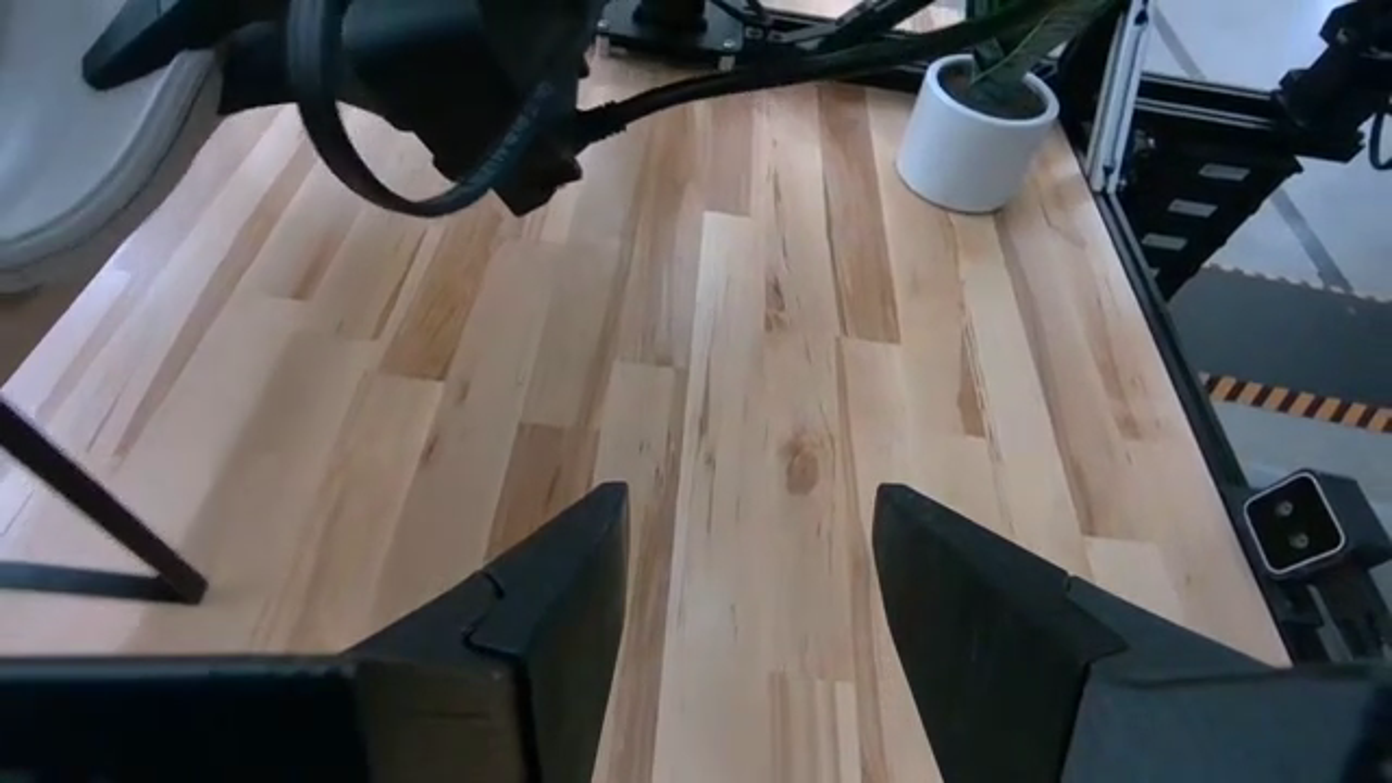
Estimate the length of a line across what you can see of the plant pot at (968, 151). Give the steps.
Actual span: about 9.2 cm
Edges: (911, 114), (1032, 157)
Apparent span = sqrt((1032 - 911)^2 + (157 - 114)^2) = 128 px
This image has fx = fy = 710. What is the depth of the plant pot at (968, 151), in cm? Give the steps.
Depth = focal length * actual span / apparent span = 710 * 9.2 / 128 = 51.0 cm
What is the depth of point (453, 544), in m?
0.331
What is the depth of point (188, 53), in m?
0.213
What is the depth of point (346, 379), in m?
0.377
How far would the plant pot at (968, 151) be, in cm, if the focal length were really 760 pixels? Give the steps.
Depth = focal length * actual span / apparent span = 760 * 9.2 / 128 = 54.6 cm
